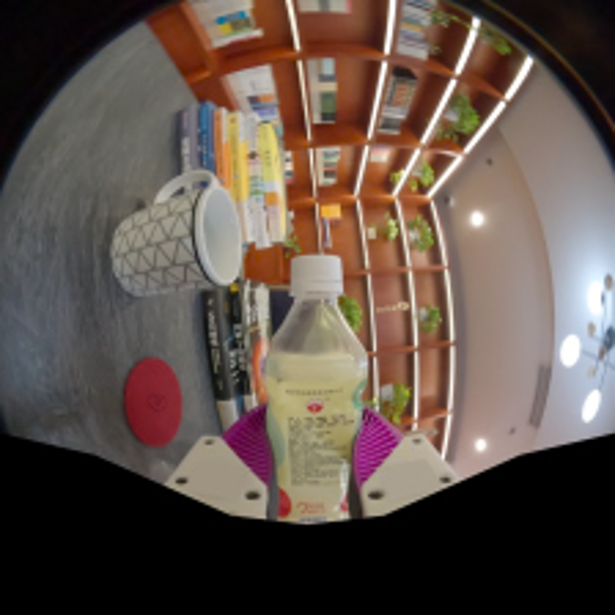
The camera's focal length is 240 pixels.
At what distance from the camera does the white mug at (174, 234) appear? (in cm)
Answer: approx. 13.1 centimetres
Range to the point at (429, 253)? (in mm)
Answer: approx. 2356 millimetres
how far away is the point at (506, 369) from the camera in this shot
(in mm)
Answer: approx. 1440 millimetres
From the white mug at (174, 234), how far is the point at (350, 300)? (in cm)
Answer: approx. 215.4 centimetres
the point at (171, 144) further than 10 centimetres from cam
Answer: yes
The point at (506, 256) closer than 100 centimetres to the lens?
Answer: no
